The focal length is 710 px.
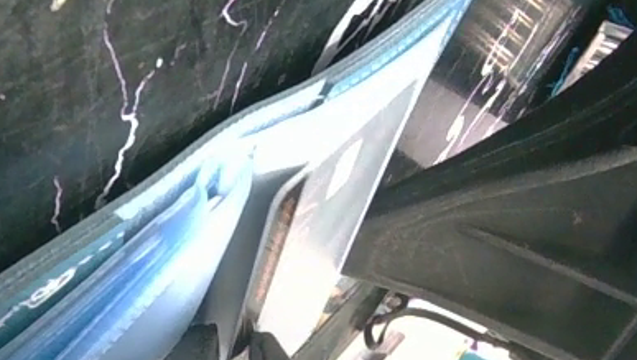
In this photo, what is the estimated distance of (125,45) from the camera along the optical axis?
0.07 meters

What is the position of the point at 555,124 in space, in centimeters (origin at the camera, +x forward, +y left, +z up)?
(18.7, -5.9, 1.3)

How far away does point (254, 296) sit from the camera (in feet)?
0.44

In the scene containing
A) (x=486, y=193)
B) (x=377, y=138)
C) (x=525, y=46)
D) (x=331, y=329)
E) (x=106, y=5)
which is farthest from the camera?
(x=331, y=329)

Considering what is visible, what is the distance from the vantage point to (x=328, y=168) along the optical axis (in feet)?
0.43

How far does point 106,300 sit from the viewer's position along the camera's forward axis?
0.289 feet

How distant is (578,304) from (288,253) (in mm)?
94

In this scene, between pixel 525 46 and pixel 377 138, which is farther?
pixel 525 46

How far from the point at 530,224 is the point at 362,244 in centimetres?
4.3

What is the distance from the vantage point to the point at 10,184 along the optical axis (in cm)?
7.1

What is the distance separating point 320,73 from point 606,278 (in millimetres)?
104

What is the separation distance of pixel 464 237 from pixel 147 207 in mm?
118

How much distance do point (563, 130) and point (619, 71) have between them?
21 mm

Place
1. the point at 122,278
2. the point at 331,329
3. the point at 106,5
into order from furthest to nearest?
the point at 331,329 → the point at 122,278 → the point at 106,5

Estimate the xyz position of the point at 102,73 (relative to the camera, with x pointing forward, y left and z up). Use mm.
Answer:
(73, 22, 11)

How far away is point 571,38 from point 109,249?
41.6cm

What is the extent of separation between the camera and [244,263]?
4.87 inches

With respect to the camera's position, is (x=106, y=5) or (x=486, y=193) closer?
(x=106, y=5)

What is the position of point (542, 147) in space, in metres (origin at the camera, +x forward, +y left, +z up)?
(0.184, -0.054, 0.008)

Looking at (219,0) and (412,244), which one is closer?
(219,0)

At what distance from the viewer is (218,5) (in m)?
0.09

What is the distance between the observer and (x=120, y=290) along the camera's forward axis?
91 mm

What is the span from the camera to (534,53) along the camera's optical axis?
35.7 centimetres
